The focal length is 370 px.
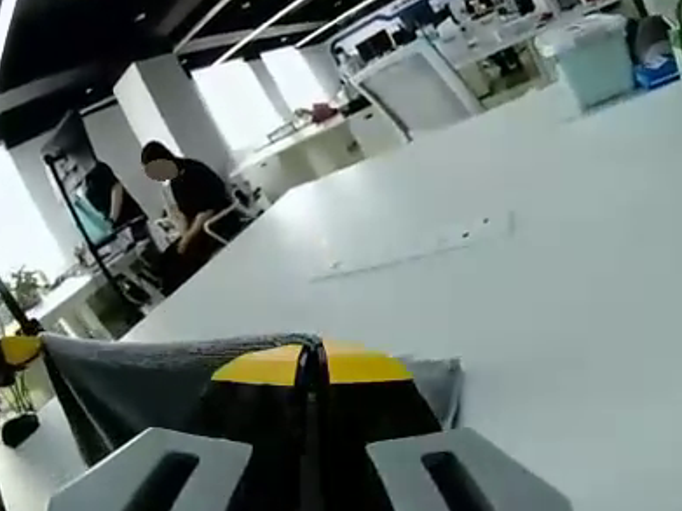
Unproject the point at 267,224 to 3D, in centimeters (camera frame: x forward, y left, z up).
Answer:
(98.4, 19.7, 8.3)

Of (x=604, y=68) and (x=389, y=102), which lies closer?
(x=604, y=68)

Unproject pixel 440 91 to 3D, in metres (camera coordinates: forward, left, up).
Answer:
(1.025, -0.318, 0.488)

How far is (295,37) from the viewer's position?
512.1 centimetres

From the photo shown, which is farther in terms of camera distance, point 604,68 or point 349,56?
point 349,56

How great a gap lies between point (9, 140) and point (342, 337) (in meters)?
4.92

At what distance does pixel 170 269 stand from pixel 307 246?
180.8cm

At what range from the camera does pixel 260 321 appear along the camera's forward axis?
50.7 cm

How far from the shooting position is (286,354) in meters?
0.11

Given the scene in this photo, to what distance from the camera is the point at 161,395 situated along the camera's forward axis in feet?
0.62

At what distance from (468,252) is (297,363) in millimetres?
348

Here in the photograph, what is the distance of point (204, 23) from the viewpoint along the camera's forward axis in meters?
3.70

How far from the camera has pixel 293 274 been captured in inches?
23.68

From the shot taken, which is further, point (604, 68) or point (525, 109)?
point (525, 109)

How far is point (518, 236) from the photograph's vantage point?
1.232 feet

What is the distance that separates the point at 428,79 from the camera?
3.304ft

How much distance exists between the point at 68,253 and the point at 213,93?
3.08 metres
